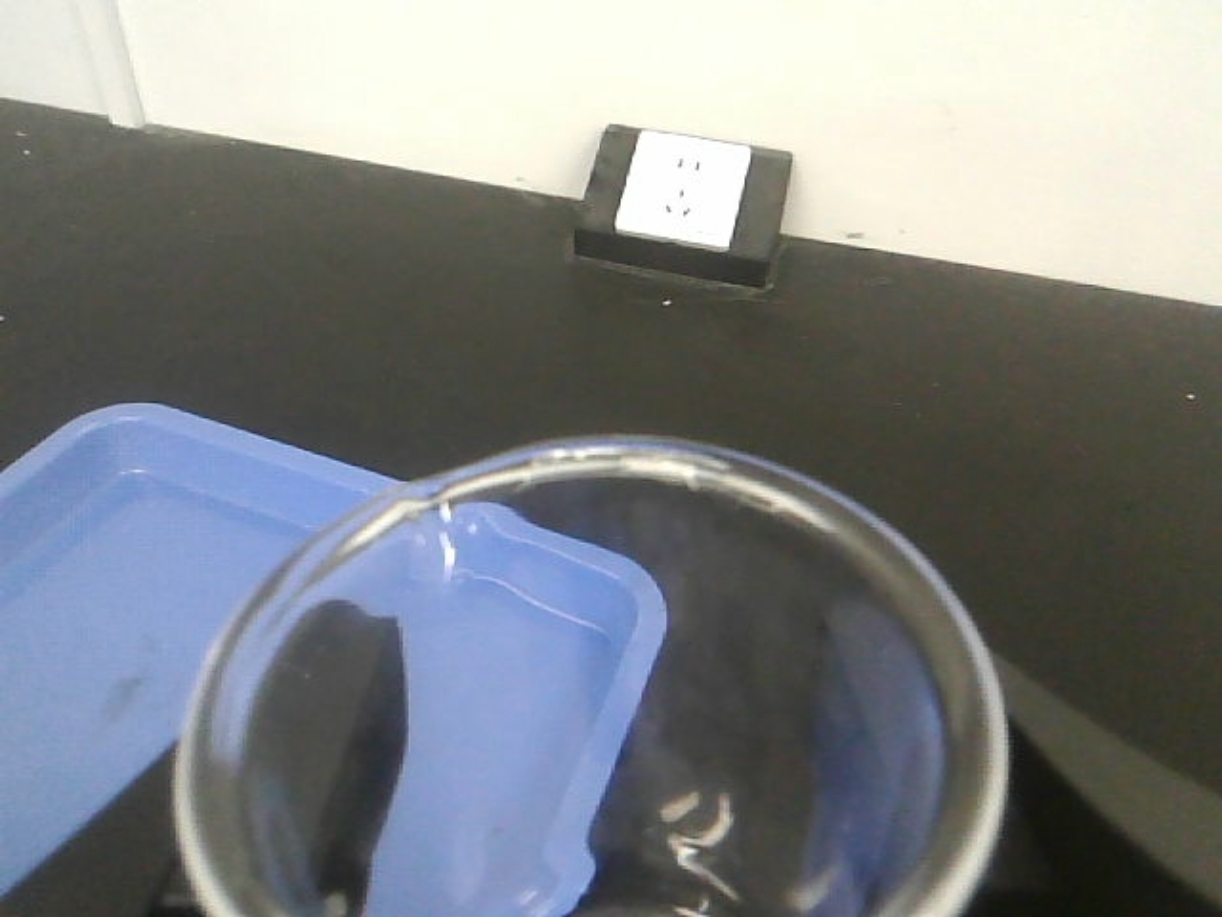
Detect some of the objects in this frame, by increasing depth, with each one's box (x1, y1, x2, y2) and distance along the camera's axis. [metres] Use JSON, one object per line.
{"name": "blue plastic tray", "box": [0, 405, 664, 917], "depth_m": 0.473}
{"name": "black white power socket", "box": [575, 124, 792, 287], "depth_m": 0.700}

